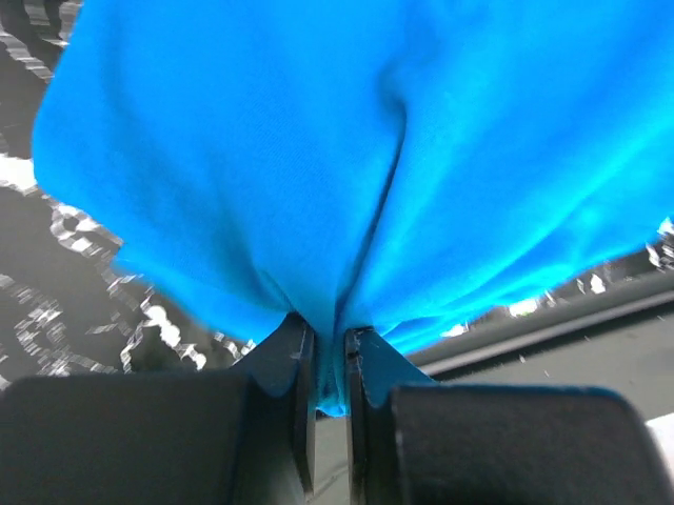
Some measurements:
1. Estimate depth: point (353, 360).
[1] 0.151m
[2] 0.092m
[2] 0.092m
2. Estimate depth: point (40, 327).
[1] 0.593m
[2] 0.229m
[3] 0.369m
[2] 0.229m
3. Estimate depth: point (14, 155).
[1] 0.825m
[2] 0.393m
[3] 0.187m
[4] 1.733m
[3] 0.187m
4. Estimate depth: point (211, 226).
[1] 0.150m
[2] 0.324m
[1] 0.150m
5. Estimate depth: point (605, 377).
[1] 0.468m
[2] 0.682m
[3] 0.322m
[3] 0.322m
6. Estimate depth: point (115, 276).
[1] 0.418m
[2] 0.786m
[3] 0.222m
[3] 0.222m
